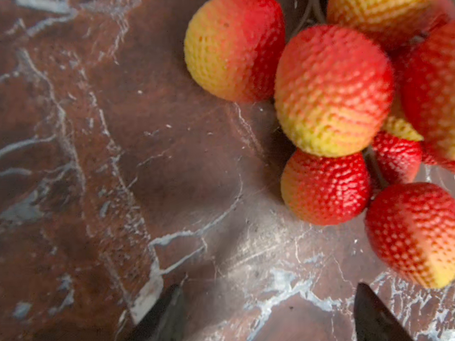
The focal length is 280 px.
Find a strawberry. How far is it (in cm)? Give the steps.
Location: (417, 228)
Opposite edges: (393, 269), (446, 191)
Size in the image = sqrt((446 - 393)**2 + (269 - 191)**2) = 94 px
Actual size ~ 3.3 cm
Depth = focal length * actual size / size in the image = 280 * 3.3 / 94 = 9.8 cm
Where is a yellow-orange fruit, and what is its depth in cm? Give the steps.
Location: (335, 71)
Opposite edges: (275, 87), (392, 95)
Size in the image = sqrt((392 - 275)**2 + (95 - 87)**2) = 117 px
Actual size ~ 3.3 cm
Depth = focal length * actual size / size in the image = 280 * 3.3 / 117 = 7.9 cm
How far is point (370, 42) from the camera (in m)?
0.08
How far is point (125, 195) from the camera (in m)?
0.10
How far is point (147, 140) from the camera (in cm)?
11.0
